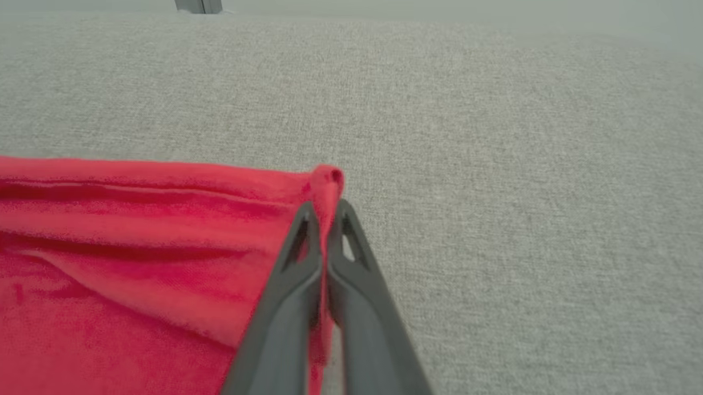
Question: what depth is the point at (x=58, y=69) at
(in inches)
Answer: ~9.0 inches

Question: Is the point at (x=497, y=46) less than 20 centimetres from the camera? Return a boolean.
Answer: False

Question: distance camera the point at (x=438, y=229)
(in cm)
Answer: ~17.1 centimetres

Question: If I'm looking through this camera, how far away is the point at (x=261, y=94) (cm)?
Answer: ~22.4 centimetres

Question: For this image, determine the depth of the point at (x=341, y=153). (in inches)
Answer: ~7.7 inches

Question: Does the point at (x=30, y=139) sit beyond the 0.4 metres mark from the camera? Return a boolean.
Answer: False

